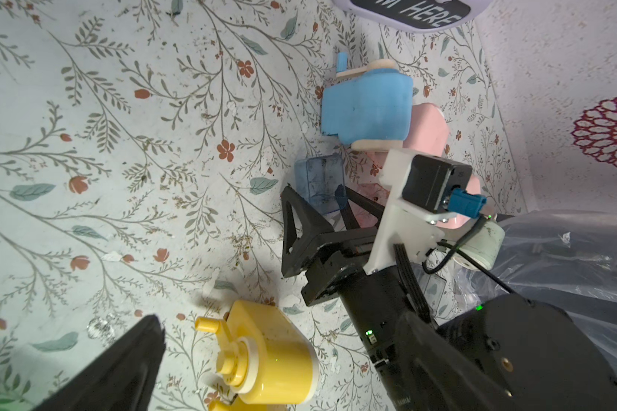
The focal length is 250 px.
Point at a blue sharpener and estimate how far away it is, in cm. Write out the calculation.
Location: (366, 112)
Edges: (322, 97), (411, 110)
Span in the image = sqrt((411 - 322)**2 + (110 - 97)**2) = 90 px
Real span ~ 9.0 cm
Depth = focal length * real span / span in the image = 250 * 9.0 / 90 = 25.0 cm
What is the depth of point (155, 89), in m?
0.204
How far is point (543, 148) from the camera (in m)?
0.539
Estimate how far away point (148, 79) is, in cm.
20.1
